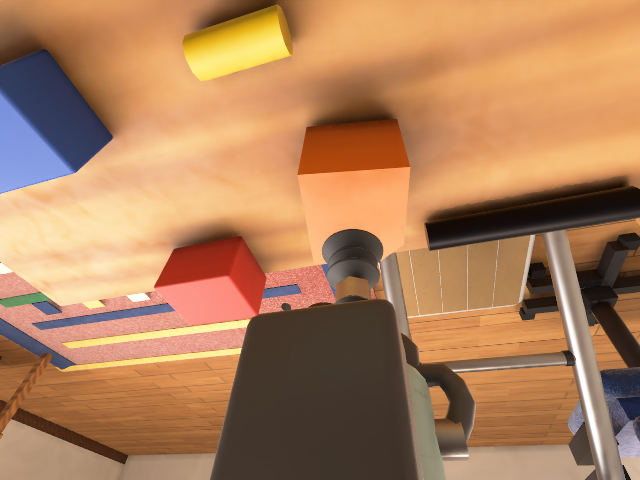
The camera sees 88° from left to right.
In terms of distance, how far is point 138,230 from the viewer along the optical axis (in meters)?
0.249

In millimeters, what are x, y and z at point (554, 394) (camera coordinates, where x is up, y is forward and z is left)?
(-1014, 2171, -1538)

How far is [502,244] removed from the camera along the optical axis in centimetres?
110.2

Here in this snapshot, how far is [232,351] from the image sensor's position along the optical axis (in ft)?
6.320

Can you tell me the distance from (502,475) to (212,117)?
369.1cm

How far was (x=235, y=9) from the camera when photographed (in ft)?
0.493

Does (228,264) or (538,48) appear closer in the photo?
(538,48)

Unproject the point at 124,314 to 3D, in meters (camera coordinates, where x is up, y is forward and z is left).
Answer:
(-0.386, 1.713, 1.012)

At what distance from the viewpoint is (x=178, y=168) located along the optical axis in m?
0.210

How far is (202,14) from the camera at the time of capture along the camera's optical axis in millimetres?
152

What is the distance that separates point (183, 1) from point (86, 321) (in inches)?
82.50

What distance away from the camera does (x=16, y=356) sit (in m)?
2.211

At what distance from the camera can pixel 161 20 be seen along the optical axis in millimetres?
155

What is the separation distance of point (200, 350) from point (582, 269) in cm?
195.5

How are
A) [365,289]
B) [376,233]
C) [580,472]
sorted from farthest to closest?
1. [580,472]
2. [376,233]
3. [365,289]

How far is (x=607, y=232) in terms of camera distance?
4.012ft

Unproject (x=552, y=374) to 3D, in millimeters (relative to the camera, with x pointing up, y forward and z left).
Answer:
(-808, 1987, -1396)

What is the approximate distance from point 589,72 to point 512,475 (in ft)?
11.966

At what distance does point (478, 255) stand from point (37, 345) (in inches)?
97.98

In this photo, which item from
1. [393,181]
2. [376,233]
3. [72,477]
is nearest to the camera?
[393,181]

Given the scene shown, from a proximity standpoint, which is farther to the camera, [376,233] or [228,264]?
[228,264]

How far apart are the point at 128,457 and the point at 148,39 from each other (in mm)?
5014

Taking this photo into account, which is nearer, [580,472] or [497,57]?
[497,57]
